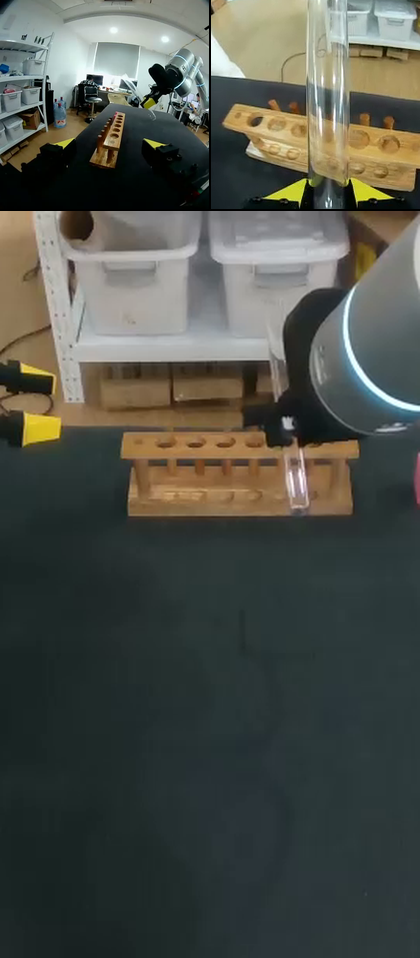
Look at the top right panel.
Camera-to-spot at pixel (370, 179) range? Tell me briefly. -> It's roughly 0.231 meters from the lens.
What depth does the camera see the test tube at (328, 95) at? Tell me briefly. -> Roughly 0.103 meters.
Range to the rack at (396, 148)? Tell me briefly. -> I'd say 0.179 meters.
How far is the spot at pixel (364, 90) from where the picture was taken? Tell me briefly. -> Maybe 1.363 meters.
distance from camera to the spot at pixel (385, 85)? Tell me briefly. -> Around 1.355 meters.
What's the camera depth reading for the spot at pixel (241, 110)? Tell me briefly. -> Roughly 0.246 meters.
